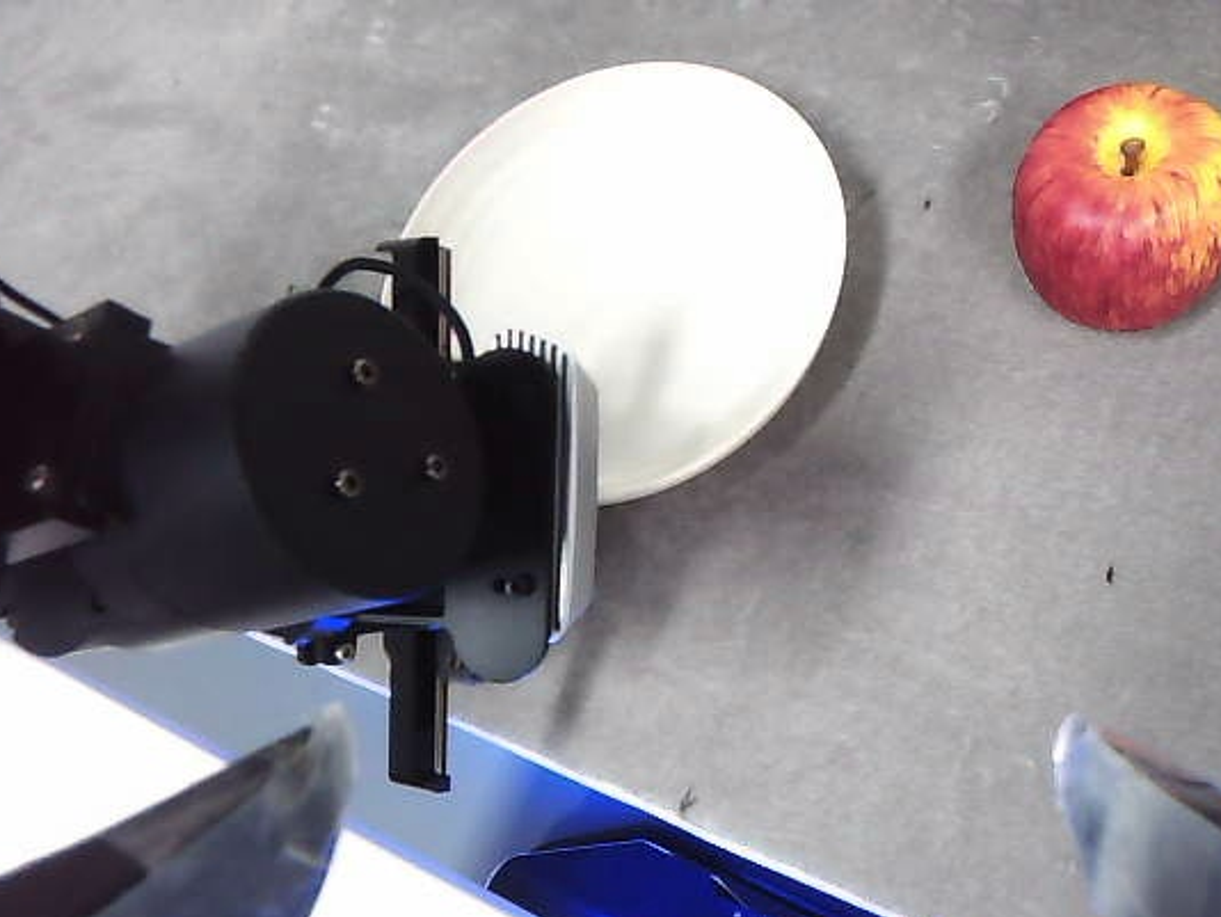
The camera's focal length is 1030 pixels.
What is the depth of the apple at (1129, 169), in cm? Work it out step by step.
Real size ≈ 7.5 cm
Endpoints: (1129, 83), (1129, 328)
Size in pixels = 328 - 83 = 245 px
Depth = focal length × real size / size in pixels = 1030 × 7.5 / 245 = 31.5 cm
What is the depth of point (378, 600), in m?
0.191
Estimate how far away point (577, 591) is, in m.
0.246
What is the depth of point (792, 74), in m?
0.444
